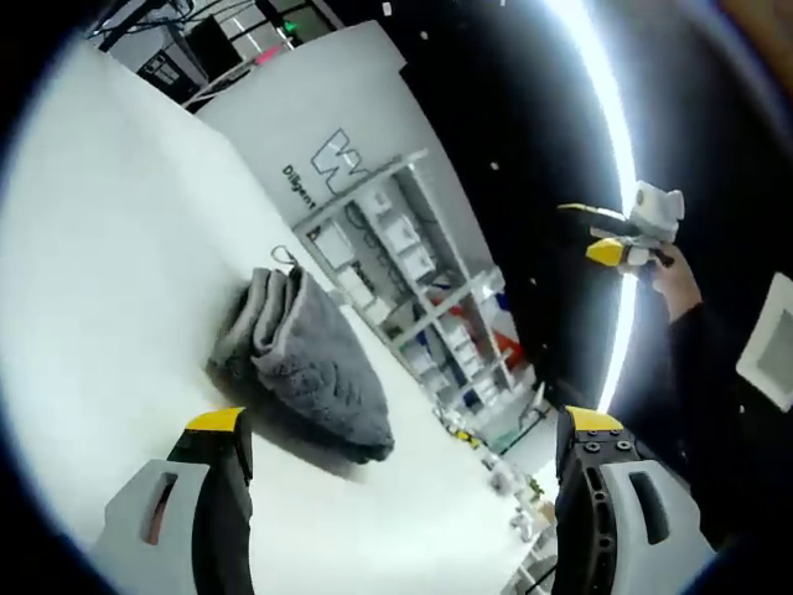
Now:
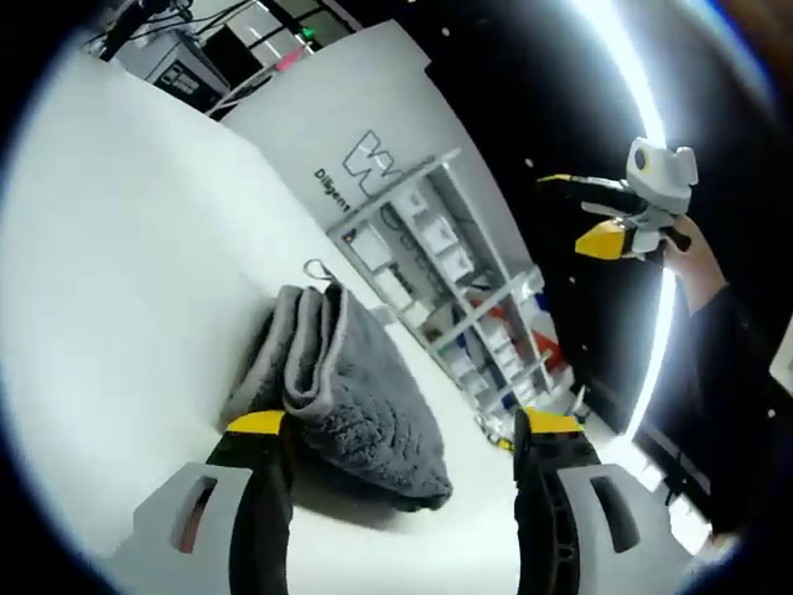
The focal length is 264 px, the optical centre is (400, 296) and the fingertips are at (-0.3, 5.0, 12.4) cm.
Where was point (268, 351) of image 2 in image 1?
[243, 319]
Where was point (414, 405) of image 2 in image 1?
[360, 368]
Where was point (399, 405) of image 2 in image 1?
[345, 366]
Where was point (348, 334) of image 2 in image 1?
[305, 306]
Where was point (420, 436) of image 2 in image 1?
[361, 390]
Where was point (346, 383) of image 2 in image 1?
[299, 341]
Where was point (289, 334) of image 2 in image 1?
[260, 305]
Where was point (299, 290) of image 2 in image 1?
[268, 271]
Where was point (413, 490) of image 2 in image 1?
[355, 434]
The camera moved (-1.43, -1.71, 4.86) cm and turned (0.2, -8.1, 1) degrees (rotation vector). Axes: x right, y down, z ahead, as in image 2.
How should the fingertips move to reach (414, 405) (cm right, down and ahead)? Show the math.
Same point in image 1: (360, 368)
Lens distortion: too large to triangulate
Depth ≈ 19.1 cm
Right of the camera ≈ 1.1 cm
Down from the camera ≈ 8.5 cm
Offset = (right, down, depth) - fingertips = (1.1, 8.5, 19.1) - (-0.3, 5.0, 12.4) = (1.4, 3.5, 6.7) cm
Would the fingertips close on that exact spot? no
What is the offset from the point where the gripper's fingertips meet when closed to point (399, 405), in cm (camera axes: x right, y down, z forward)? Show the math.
Same point in image 1: (345, 366)
Lens distortion: too large to triangulate
Depth ≈ 16.8 cm
Right of the camera ≈ -0.1 cm
Down from the camera ≈ 7.4 cm
Offset = (right, down, depth) - fingertips = (-0.1, 7.4, 16.8) - (-0.3, 5.0, 12.4) = (0.2, 2.4, 4.4) cm
Would the fingertips close on that exact spot? no
